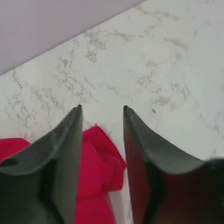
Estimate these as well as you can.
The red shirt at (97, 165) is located 34 centimetres from the end effector's fingertips.
